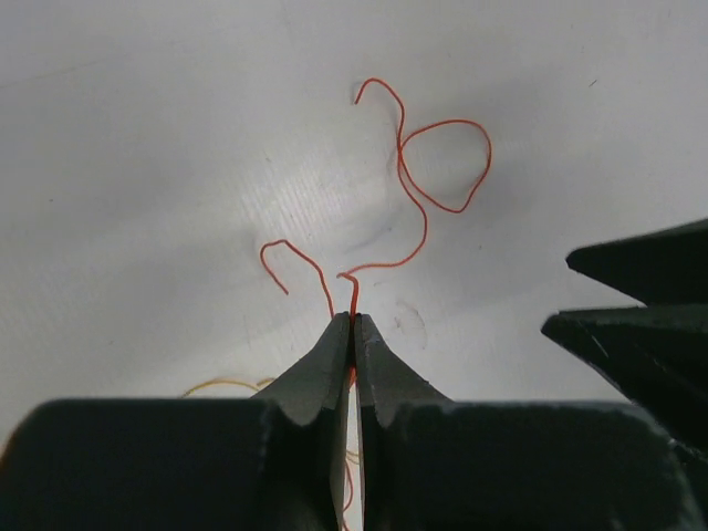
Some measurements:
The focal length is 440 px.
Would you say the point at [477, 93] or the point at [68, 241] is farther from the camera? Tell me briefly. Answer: Looks like the point at [477, 93].
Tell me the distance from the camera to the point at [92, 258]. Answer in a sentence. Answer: It's 9.3 in away.
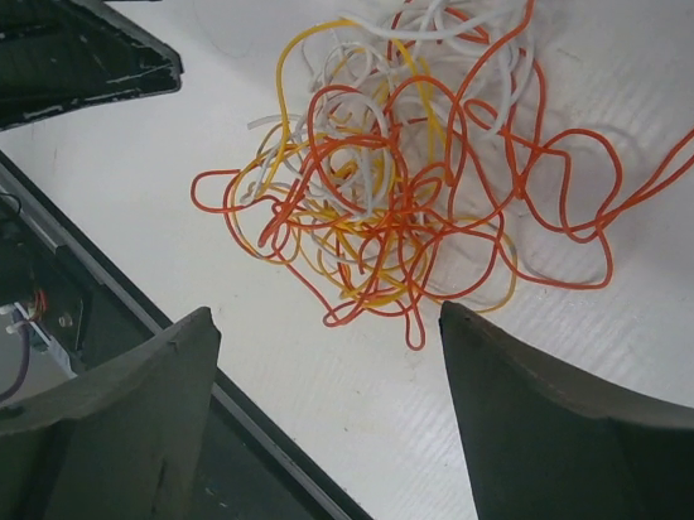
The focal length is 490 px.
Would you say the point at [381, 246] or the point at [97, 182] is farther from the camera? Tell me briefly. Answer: Looks like the point at [97, 182].
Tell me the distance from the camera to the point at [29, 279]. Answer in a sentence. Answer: It's 17.8 in away.
